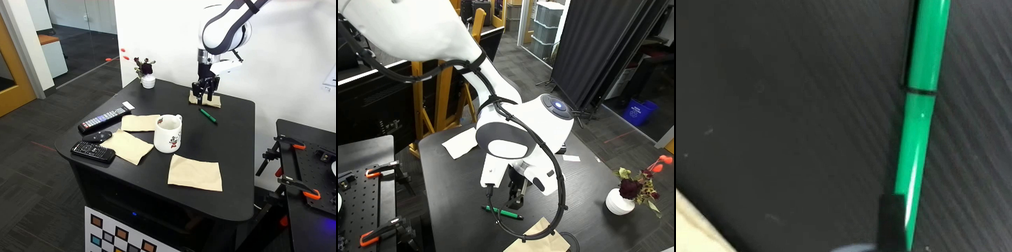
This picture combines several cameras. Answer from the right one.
true distance the pen @ (927, 52) to the spot at pixel (786, 81)	6 centimetres.
the spot at pixel (912, 59) distance from viewpoint	23 centimetres.
dist the spot at pixel (926, 130) to the spot at pixel (838, 23)	6 centimetres.
straight-line distance the spot at pixel (912, 59) to the spot at pixel (876, 116)	3 centimetres.
distance camera to the spot at pixel (838, 23)	24 centimetres.
